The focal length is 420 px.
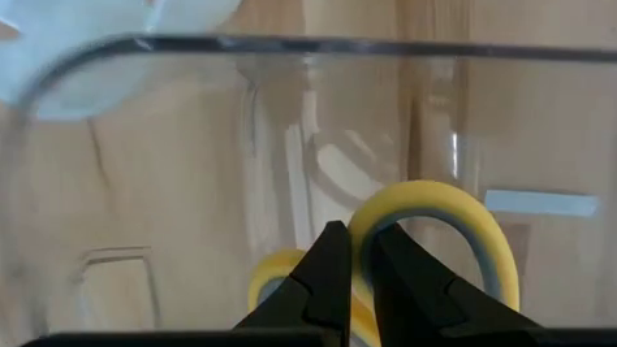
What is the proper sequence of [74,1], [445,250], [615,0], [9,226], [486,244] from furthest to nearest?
1. [9,226]
2. [445,250]
3. [74,1]
4. [615,0]
5. [486,244]

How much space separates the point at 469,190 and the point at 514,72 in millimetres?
50

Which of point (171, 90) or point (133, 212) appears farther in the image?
point (133, 212)

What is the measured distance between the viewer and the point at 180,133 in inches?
7.09

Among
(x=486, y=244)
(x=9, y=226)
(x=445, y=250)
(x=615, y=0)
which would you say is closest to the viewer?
(x=486, y=244)

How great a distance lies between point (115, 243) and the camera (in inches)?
8.06

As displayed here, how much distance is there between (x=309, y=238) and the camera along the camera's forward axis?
0.189 meters

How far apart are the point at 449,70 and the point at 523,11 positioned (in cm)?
3.2

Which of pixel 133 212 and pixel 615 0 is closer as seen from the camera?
pixel 615 0

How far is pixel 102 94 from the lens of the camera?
17.8cm

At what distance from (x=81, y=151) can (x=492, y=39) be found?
0.175 metres

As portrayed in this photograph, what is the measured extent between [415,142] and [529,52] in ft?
0.173

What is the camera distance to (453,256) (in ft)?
0.602

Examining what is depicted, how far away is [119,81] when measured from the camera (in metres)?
0.175

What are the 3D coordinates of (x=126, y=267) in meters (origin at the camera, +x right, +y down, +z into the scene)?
(-0.087, 0.045, 0.209)

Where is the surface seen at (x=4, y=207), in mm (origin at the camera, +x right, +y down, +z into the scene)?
(-144, 16, 207)

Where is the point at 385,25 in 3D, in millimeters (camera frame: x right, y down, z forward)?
(28, -54, 154)

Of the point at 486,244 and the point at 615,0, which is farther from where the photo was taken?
the point at 615,0

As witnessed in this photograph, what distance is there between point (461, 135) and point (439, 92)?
0.020m

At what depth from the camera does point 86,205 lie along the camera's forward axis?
0.655 feet

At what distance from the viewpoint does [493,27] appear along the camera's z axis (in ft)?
0.495

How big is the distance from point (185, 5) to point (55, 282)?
0.156 m

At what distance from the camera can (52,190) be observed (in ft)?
0.654
